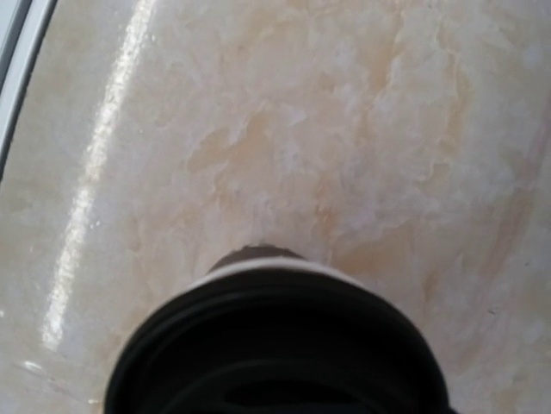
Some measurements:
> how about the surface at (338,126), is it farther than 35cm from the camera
no
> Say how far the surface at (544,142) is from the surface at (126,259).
Somewhere around 25.7cm.
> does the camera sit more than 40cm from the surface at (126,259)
no
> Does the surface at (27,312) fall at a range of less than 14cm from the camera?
no
